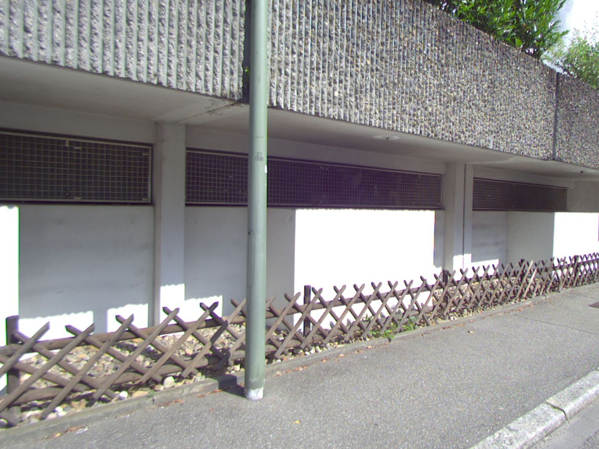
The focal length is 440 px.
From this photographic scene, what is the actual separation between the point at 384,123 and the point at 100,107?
2.59 meters

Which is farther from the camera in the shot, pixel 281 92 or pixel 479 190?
pixel 479 190

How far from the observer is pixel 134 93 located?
3.38m

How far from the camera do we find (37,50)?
8.04 feet

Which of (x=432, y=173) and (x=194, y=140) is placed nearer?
(x=194, y=140)

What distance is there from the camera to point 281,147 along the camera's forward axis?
5483 mm

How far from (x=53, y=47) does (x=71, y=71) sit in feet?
1.15

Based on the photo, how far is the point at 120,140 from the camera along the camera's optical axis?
4.44m

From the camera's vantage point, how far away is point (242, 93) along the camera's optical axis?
3218 mm

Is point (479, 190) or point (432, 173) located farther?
point (479, 190)

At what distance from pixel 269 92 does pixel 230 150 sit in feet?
6.83

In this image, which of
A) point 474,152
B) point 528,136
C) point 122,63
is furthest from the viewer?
point 474,152

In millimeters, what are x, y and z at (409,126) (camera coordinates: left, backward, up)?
(-1113, -4291, 950)

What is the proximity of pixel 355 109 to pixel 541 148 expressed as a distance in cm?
360

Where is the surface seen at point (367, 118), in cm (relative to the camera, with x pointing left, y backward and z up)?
(-62, -392, 93)

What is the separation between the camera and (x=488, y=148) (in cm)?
564

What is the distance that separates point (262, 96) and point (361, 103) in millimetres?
1128

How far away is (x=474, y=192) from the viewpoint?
8.08m

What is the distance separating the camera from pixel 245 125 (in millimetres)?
4642

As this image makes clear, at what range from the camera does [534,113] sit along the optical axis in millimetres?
5764

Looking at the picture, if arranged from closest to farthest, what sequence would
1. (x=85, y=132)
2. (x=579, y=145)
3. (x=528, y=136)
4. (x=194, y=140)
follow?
(x=85, y=132) → (x=194, y=140) → (x=528, y=136) → (x=579, y=145)

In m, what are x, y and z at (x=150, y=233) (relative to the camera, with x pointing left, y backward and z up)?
(1.51, -4.63, -0.09)

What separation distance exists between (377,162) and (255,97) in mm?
3655
